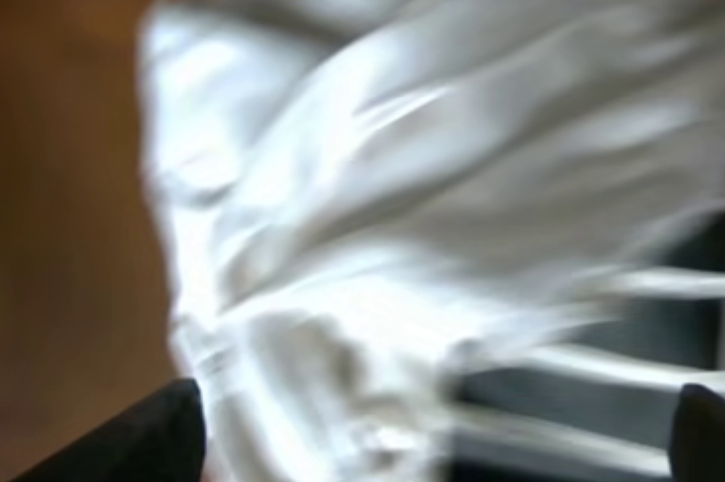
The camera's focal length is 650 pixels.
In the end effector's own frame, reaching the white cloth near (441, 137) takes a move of 0 mm to the right, 7 mm up and 113 mm forward.
